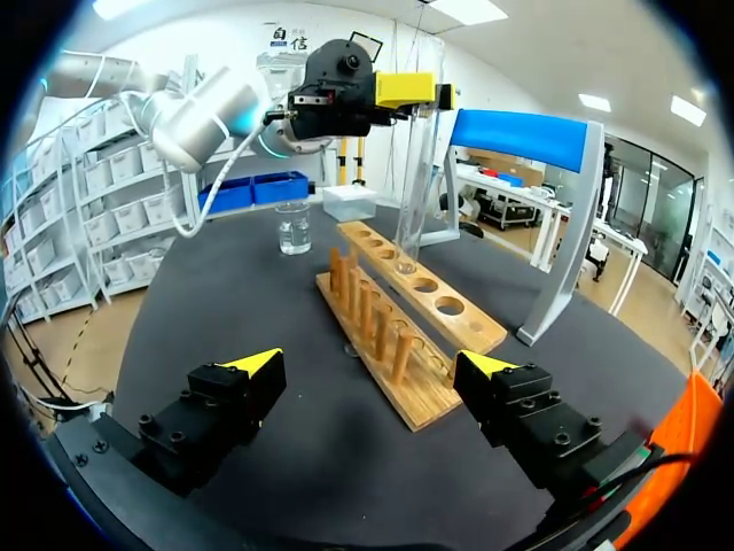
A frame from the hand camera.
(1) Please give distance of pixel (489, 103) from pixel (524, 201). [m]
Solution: It's about 2.555 m.
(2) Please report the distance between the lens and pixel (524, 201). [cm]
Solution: It's about 149.6 cm away.
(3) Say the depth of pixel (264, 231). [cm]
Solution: Depth: 52.6 cm.
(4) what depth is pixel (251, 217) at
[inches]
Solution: 24.6 in from the camera.
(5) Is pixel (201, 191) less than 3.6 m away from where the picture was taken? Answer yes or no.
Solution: Yes
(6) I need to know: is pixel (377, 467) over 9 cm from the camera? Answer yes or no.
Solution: Yes
